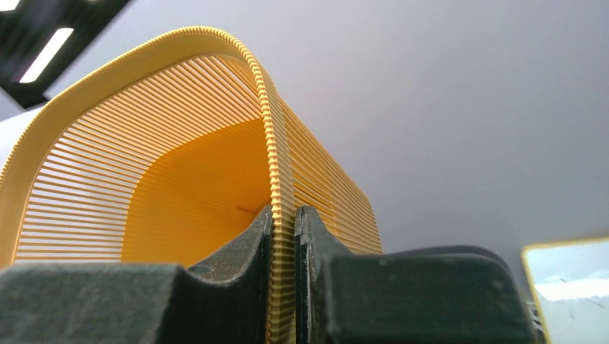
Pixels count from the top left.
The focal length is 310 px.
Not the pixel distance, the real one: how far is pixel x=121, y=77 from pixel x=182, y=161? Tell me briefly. Measured in 3D, the distance from pixel x=121, y=77 to pixel x=182, y=161 is 86 mm.
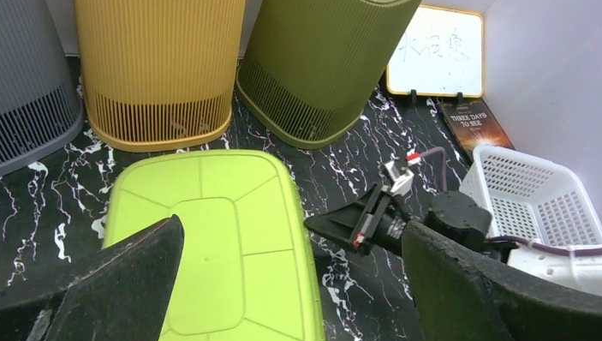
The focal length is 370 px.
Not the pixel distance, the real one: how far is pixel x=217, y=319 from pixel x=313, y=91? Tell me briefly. Measured in 3D, the distance from pixel x=217, y=319 to pixel x=313, y=91 is 386 mm.
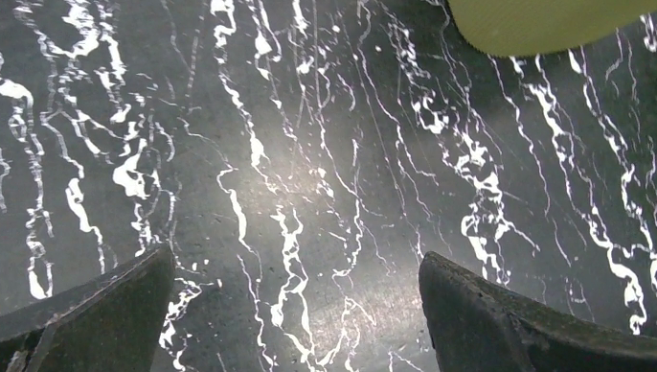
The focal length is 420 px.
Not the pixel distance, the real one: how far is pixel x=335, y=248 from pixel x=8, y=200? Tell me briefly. Measured in 3D, the distance from pixel x=335, y=248 to pixel x=8, y=200 is 315 mm.
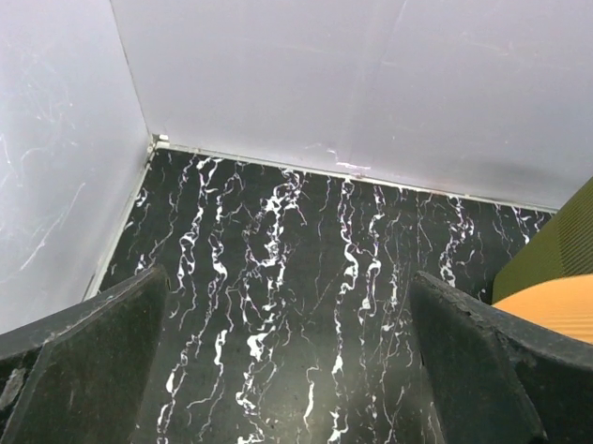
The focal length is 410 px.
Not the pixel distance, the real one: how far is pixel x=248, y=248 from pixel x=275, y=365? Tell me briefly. Measured in 3D, the distance from pixel x=248, y=248 to pixel x=275, y=365 is 199 mm.
